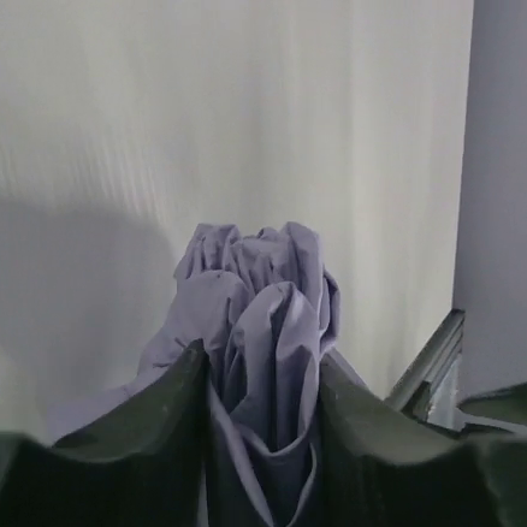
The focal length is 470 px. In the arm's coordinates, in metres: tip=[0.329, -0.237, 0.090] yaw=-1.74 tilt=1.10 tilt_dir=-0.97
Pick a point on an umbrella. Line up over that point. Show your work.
Umbrella: at (266, 325)
Spot straight below the gripper: (103, 307)
Error right in the picture ≈ -0.022 m (measured parallel to the ground, though from here the point appears right of the landing spot)
Error up in the picture ≈ 0.014 m (measured parallel to the ground, though from here the point appears below the landing spot)
Picture right, in the arm's axes = (cos(yaw), sin(yaw)) = (cos(-1.74), sin(-1.74)) = (-0.168, -0.986)
Picture up, in the arm's axes = (-sin(yaw), cos(yaw)) = (0.986, -0.168)
Move = error right × picture right + error up × picture up = -0.022 × (-0.168, -0.986) + 0.014 × (0.986, -0.168) = (0.018, 0.019) m
Target = tip + move = (0.329, -0.237) + (0.018, 0.019) = (0.347, -0.218) m
Distance to move = √(0.018² + 0.019²) = 0.026 m
Lined up already (within 0.02 m)? 0.026 ≥ 0.02, so no
